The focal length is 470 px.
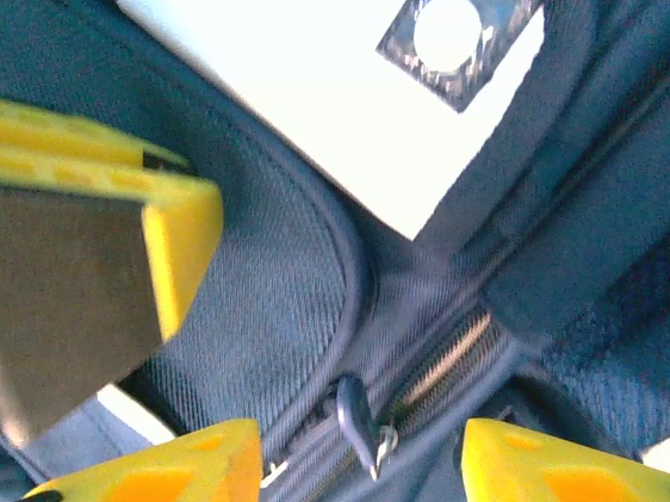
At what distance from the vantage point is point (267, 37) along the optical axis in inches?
4.62

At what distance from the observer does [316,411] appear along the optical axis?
0.133 meters

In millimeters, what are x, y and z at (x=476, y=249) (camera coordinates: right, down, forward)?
(35, 0, 115)

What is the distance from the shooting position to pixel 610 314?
0.346ft

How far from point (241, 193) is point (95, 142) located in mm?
39

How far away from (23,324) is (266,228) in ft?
0.193

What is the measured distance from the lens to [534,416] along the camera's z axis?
117 mm

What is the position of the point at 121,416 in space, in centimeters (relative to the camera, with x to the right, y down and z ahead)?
(-7.1, 5.5, 15.4)

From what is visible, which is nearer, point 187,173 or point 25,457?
point 187,173

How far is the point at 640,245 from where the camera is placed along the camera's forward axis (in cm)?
9.9

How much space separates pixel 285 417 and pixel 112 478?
69 millimetres

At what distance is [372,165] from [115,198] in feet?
0.186

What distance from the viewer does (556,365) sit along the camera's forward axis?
11.0cm

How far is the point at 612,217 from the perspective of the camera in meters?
0.099

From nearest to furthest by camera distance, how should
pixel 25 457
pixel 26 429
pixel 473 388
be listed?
pixel 26 429, pixel 473 388, pixel 25 457

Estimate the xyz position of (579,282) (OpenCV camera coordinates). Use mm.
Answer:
(56, 7, 104)

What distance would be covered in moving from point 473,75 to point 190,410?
128 millimetres

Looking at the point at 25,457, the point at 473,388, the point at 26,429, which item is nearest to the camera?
the point at 26,429

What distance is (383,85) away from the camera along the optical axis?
0.108 metres

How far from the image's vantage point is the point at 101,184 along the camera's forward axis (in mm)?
94

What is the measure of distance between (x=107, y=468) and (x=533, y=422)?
0.322 feet

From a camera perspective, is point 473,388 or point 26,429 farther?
point 473,388
